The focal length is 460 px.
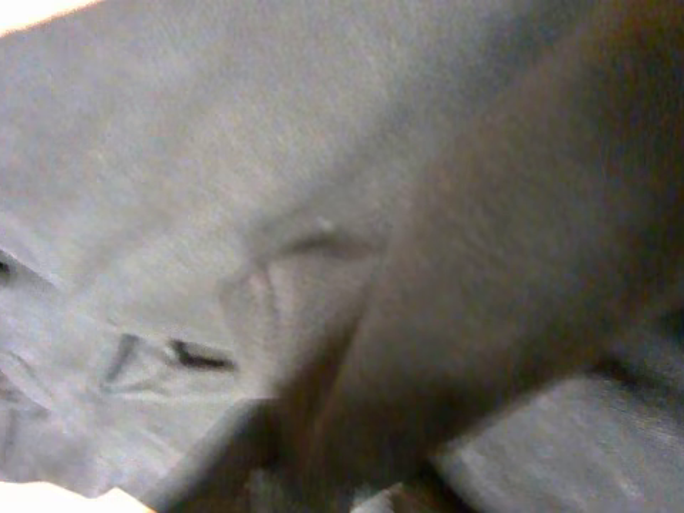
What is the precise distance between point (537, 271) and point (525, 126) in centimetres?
3.0

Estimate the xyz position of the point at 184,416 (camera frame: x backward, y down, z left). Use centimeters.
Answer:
(-20.9, 7.4, 7.2)

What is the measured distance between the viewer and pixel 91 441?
0.865ft

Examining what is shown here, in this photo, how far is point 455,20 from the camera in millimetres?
98

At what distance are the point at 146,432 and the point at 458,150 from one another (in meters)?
0.215

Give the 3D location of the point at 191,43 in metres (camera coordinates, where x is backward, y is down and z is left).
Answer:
(-0.131, -0.062, 0.043)

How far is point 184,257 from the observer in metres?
0.157

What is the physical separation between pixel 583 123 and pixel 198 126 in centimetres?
10.5

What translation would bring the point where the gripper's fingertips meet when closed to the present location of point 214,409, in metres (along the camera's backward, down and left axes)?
(-0.099, 0.031, 0.050)

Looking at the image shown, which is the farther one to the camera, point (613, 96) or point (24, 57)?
point (24, 57)

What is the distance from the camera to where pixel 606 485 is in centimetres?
12.1

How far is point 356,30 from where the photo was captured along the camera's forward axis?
4.26 inches

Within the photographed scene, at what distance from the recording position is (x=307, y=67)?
0.387 feet

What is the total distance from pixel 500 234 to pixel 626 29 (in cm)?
4.2

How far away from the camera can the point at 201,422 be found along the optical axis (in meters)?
0.205

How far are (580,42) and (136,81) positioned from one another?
127 mm

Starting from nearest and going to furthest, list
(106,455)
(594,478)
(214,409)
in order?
(594,478)
(214,409)
(106,455)

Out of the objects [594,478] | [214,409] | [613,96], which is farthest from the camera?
[214,409]

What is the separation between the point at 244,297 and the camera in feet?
0.503

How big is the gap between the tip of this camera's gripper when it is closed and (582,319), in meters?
0.060

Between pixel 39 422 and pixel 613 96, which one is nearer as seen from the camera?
pixel 613 96

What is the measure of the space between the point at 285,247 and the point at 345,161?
0.034 m

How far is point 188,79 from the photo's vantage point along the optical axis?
136 millimetres

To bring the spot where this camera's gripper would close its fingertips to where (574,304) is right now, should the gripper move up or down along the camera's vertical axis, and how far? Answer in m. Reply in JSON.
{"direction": "up", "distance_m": 0.024}

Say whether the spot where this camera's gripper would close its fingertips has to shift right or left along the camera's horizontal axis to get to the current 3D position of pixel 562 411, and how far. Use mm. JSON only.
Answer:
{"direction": "right", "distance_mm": 60}

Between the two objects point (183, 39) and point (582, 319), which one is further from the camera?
point (183, 39)

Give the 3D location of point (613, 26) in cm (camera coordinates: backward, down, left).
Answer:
(-8.3, -4.1, -4.8)
